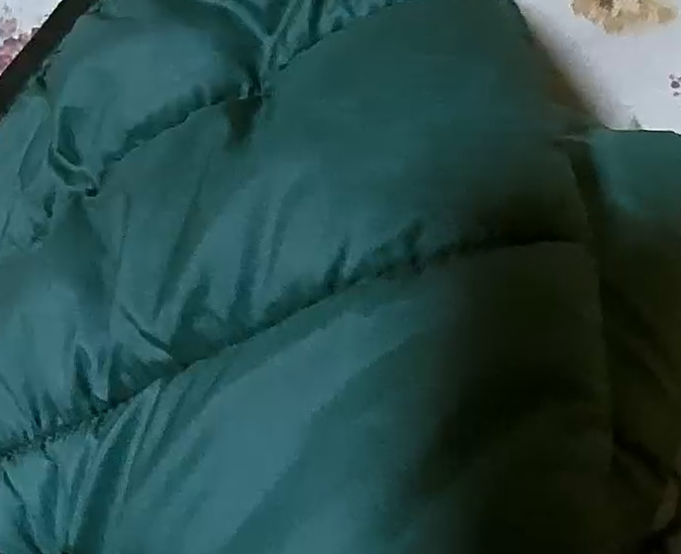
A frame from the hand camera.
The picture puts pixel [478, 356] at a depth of 6.6 centimeters.
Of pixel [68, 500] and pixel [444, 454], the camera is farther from pixel [68, 500].
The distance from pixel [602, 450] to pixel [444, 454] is 2.3 centimeters.
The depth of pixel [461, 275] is 7.0 centimeters.
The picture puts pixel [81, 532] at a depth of 8.8 centimeters.
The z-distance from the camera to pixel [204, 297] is 8.1 centimeters.
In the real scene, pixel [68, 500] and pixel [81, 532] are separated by 0.6 centimeters, point to point.
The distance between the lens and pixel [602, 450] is 7.0 centimeters.
